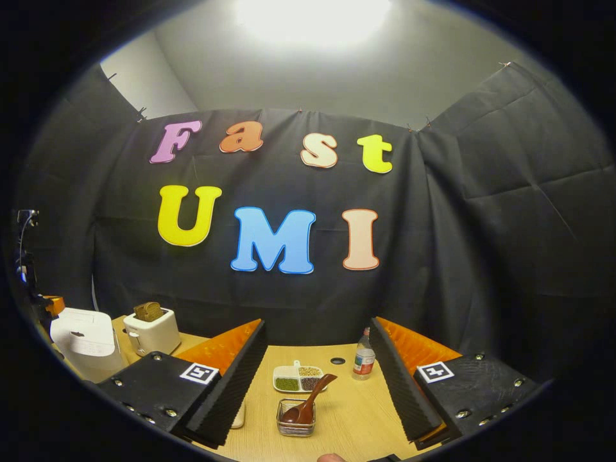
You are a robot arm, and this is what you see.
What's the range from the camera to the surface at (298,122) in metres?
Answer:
0.995
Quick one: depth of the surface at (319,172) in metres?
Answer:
0.941
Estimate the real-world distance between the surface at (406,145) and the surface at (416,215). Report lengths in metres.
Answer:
0.497
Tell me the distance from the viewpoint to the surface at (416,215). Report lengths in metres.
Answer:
0.894
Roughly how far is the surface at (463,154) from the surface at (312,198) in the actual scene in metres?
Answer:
0.757
